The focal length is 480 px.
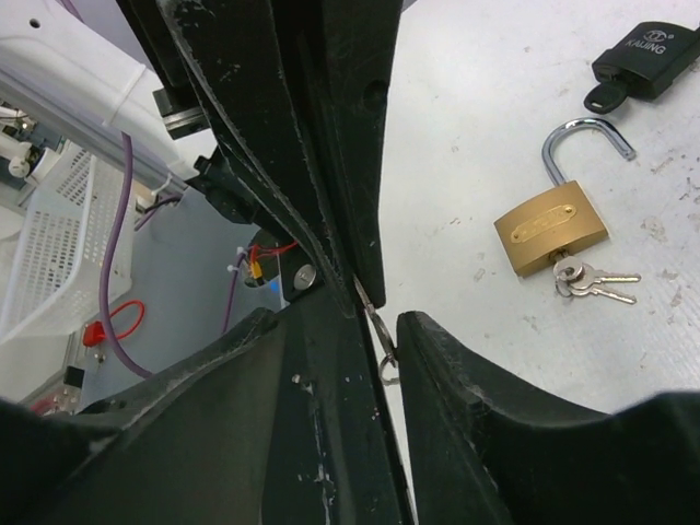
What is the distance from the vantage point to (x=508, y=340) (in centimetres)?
34.1

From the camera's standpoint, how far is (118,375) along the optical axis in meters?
0.68

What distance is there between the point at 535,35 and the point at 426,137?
142 millimetres

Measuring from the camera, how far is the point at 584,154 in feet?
1.21

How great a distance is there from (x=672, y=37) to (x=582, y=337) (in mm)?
227

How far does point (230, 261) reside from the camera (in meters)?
0.62

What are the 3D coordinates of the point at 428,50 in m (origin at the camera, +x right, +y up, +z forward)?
(0.093, 0.251, 0.562)

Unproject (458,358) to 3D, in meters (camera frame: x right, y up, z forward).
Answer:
(0.022, -0.019, 0.097)

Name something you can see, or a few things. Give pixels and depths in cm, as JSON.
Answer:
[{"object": "black padlock", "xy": [650, 53], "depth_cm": 34.3}]

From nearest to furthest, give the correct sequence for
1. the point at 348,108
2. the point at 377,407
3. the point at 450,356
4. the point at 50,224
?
the point at 450,356 → the point at 348,108 → the point at 377,407 → the point at 50,224

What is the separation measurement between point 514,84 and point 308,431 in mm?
371

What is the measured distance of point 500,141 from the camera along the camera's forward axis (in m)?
0.43

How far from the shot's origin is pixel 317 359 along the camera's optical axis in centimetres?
44.5

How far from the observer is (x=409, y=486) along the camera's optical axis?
84 millimetres

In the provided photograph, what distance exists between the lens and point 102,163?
780 millimetres

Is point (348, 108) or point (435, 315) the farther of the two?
point (435, 315)

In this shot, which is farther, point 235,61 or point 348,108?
point 348,108

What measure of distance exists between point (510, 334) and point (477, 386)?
28.1cm
